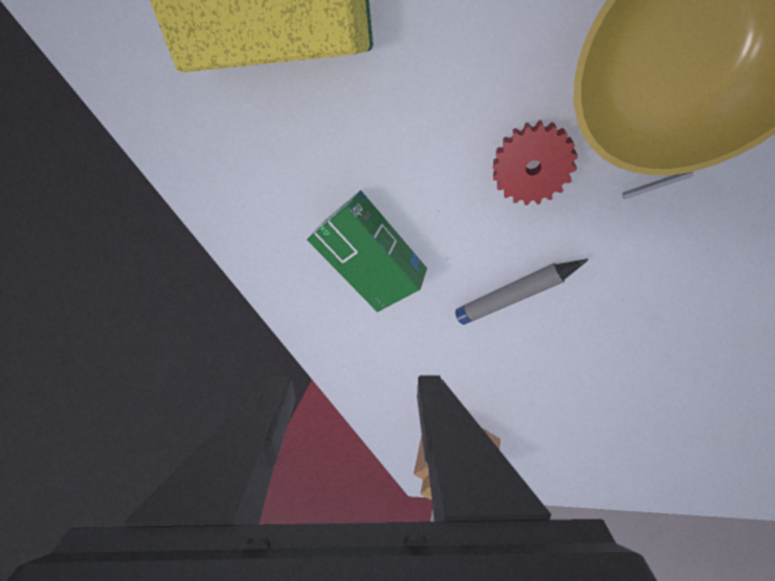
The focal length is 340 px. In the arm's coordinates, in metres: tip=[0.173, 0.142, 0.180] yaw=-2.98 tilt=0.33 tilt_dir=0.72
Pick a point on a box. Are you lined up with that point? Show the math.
Box: pixel (369, 253)
Going straight down, the gripper lands at: (423, 221)
Error right in the image: about -0.031 m
Error up in the image: about -0.013 m
Image right, in the arm's axes = (cos(yaw), sin(yaw)) = (cos(-2.98), sin(-2.98)) = (-0.987, -0.161)
Image up, in the arm's axes = (-sin(yaw), cos(yaw)) = (0.161, -0.987)
Move = error right * image right + error up * image up = -0.031 * (-0.987, -0.161) + (-0.013) * (0.161, -0.987) = (0.029, 0.018) m
Goal = tip + move = (0.173, 0.142) + (0.029, 0.018) = (0.202, 0.160) m
Distance to move = sqrt(0.029^2 + 0.018^2) = 0.034 m
Lined up (within 0.02 m)? 0.034 >= 0.02, so no
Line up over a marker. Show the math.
Marker: pixel (518, 291)
Going straight down, the gripper lands at: (423, 221)
Error right in the image: about 0.071 m
Error up in the image: about -0.036 m
Image right, in the arm's axes = (cos(yaw), sin(yaw)) = (cos(-2.98), sin(-2.98)) = (-0.987, -0.161)
Image up, in the arm's axes = (-sin(yaw), cos(yaw)) = (0.161, -0.987)
Move = error right * image right + error up * image up = 0.071 * (-0.987, -0.161) + (-0.036) * (0.161, -0.987) = (-0.076, 0.024) m
Goal = tip + move = (0.173, 0.142) + (-0.076, 0.024) = (0.097, 0.166) m
Distance to move = sqrt((-0.076)^2 + 0.024^2) = 0.080 m
Lined up before moving (within 0.02 m)? 0.080 >= 0.02, so no
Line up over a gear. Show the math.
Gear: pixel (529, 150)
Going straight down, the gripper lands at: (423, 221)
Error right in the image: about 0.056 m
Error up in the image: about 0.056 m
Image right, in the arm's axes = (cos(yaw), sin(yaw)) = (cos(-2.98), sin(-2.98)) = (-0.987, -0.161)
Image up, in the arm's axes = (-sin(yaw), cos(yaw)) = (0.161, -0.987)
Move = error right * image right + error up * image up = 0.056 * (-0.987, -0.161) + 0.056 * (0.161, -0.987) = (-0.046, -0.064) m
Goal = tip + move = (0.173, 0.142) + (-0.046, -0.064) = (0.127, 0.078) m
Distance to move = sqrt((-0.046)^2 + (-0.064)^2) = 0.079 m
Lined up before moving (within 0.02 m)? 0.079 >= 0.02, so no
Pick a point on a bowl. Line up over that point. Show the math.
Bowl: pixel (677, 83)
Going straight down, the gripper lands at: (423, 221)
Error right in the image: about 0.113 m
Error up in the image: about 0.087 m
Image right, in the arm's axes = (cos(yaw), sin(yaw)) = (cos(-2.98), sin(-2.98)) = (-0.987, -0.161)
Image up, in the arm's axes = (-sin(yaw), cos(yaw)) = (0.161, -0.987)
Move = error right * image right + error up * image up = 0.113 * (-0.987, -0.161) + 0.087 * (0.161, -0.987) = (-0.098, -0.104) m
Goal = tip + move = (0.173, 0.142) + (-0.098, -0.104) = (0.075, 0.038) m
Distance to move = sqrt((-0.098)^2 + (-0.104)^2) = 0.143 m
Lined up before moving (within 0.02 m)? 0.143 >= 0.02, so no
